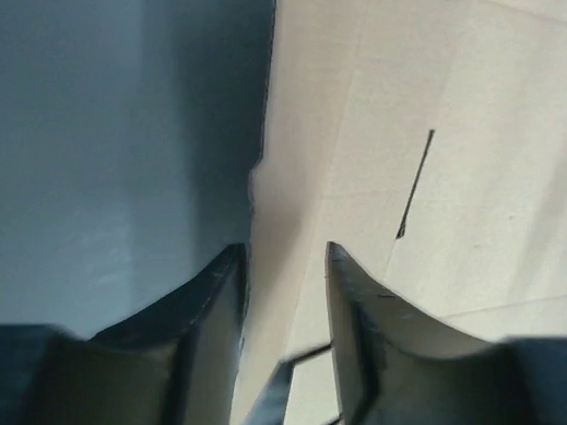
dist the point at x=374, y=307 to the point at x=251, y=258? Measure in meters. No need to be exact.
Around 0.11 meters
What's the depth of the point at x=374, y=307 in this frame? Measure in meters. No need to be exact.
Around 0.09 meters
Of the point at x=470, y=316 and the point at x=364, y=68, which sits deeper in the scene?
The point at x=470, y=316
